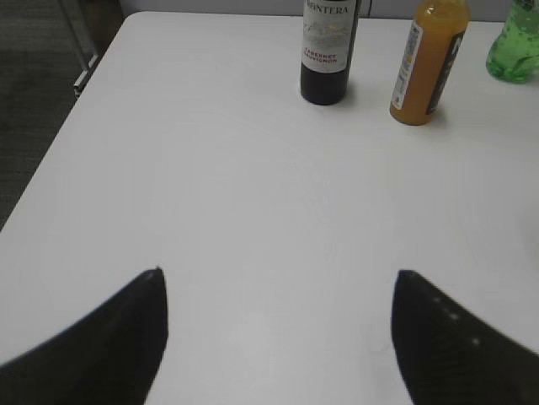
### Tell me whether the jaws would still fall short of the juice bottle at column 440, row 21 once pushed 66cm along their axis.
No

### By how much, and which way, is the juice bottle at column 440, row 21 off to the side of the gripper in centimetres?
Right: 15.0cm

### How far is the juice bottle at column 440, row 21 from the tool's pointing line, up or down, in the wrist camera image in centimetres?
Up: 8.4cm

